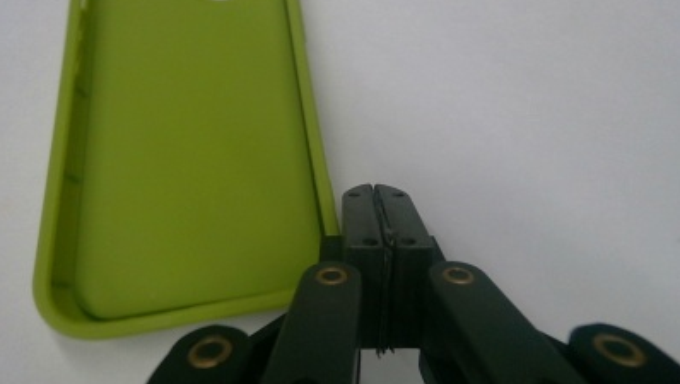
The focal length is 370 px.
Is the spot at (492,215) nearer than 5 centimetres to the camera or not?
no
I need the actual distance from the spot at (2,188) to the spot at (181,127), not the on-screen one. Reply in plain English.
Approximately 5.8 centimetres.
When you look at this picture and think about how far things are from the camera, which would you say is nearer, the spot at (64,67) or the spot at (4,294)? Reply in plain English.
The spot at (4,294) is the nearer one.
Give me the depth of the spot at (139,156). Reply in plain English.
Close to 11.0 centimetres.
Estimate depth: the spot at (337,193). Reply in plain English.
Estimated at 10.9 centimetres.
How far away from the viewer does the spot at (181,127) sit? Reply in plain English.
The spot at (181,127) sits about 11.4 centimetres away.
Guess how far the spot at (2,188) is from the lens. Reply in plain English.
Looks like 11.3 centimetres.
